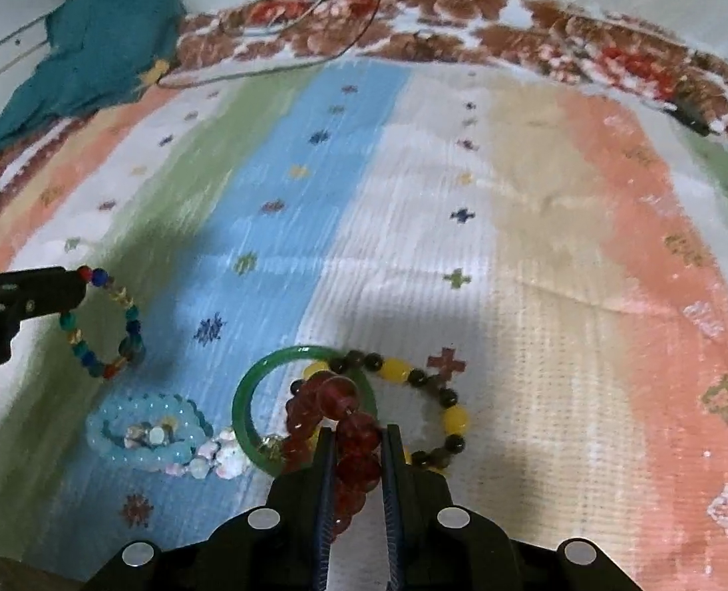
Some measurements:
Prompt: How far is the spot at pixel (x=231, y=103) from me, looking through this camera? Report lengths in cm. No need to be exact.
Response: 46

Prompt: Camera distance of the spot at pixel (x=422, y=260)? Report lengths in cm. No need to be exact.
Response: 26

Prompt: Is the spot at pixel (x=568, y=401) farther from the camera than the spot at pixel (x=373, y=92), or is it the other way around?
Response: spot at pixel (x=373, y=92)

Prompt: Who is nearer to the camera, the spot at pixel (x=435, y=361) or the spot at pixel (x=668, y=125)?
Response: spot at pixel (x=435, y=361)

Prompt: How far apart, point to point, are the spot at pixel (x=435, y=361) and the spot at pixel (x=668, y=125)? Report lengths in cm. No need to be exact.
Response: 52

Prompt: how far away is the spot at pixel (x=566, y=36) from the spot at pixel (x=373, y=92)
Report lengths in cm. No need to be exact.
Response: 42

